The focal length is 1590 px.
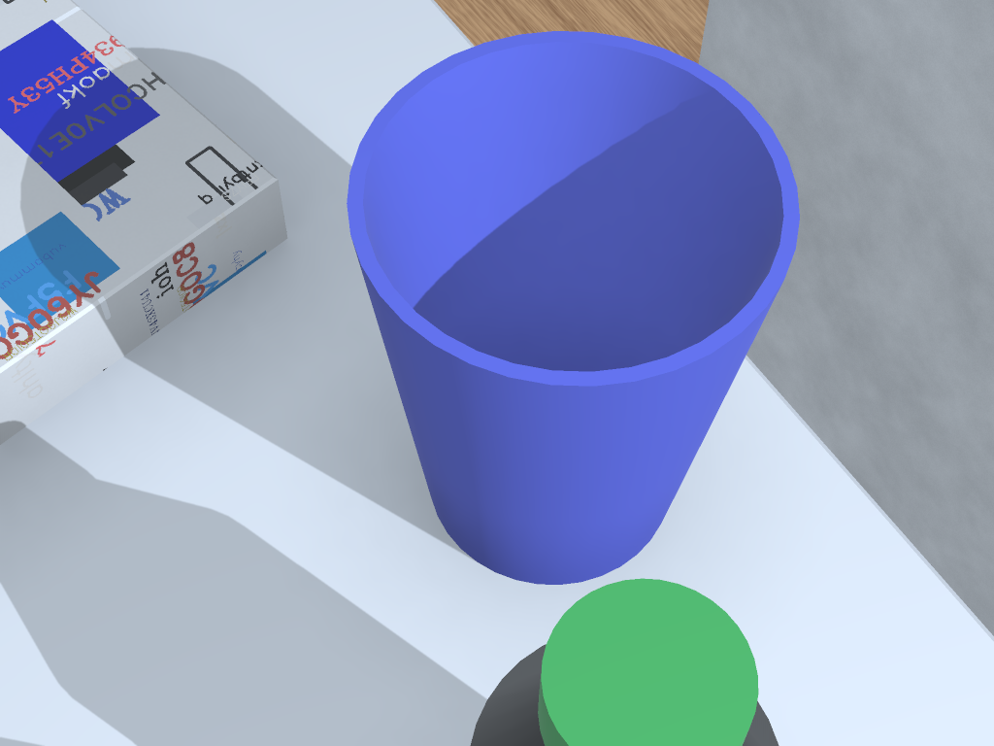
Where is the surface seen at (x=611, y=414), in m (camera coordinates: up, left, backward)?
(-0.007, -0.021, -0.286)

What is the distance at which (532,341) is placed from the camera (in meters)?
0.388

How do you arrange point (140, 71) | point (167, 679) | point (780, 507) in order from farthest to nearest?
point (140, 71) → point (780, 507) → point (167, 679)

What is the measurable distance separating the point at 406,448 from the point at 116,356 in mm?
78

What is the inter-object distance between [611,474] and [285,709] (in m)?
0.098

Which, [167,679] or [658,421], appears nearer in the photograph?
[658,421]

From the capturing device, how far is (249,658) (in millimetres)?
361

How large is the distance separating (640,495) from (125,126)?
17.4cm

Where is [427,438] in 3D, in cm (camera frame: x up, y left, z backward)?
(-1.4, 1.4, -32.8)

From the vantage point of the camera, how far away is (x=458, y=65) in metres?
0.314

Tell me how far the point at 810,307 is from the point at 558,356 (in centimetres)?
68.7

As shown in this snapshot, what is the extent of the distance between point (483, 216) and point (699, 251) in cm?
4.8

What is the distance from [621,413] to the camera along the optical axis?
0.287 m

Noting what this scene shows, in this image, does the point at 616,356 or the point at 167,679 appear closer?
the point at 167,679

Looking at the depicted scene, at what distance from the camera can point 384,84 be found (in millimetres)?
455

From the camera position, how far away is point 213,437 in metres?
0.392

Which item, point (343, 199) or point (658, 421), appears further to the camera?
point (343, 199)

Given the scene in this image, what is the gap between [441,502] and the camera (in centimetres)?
36.0

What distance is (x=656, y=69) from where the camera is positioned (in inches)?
12.53

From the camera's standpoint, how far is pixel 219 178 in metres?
0.403

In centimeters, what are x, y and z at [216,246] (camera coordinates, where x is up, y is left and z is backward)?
(3.2, 7.1, -40.3)

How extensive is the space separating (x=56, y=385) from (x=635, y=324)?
14.2 cm

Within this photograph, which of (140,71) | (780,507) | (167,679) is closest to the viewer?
(167,679)
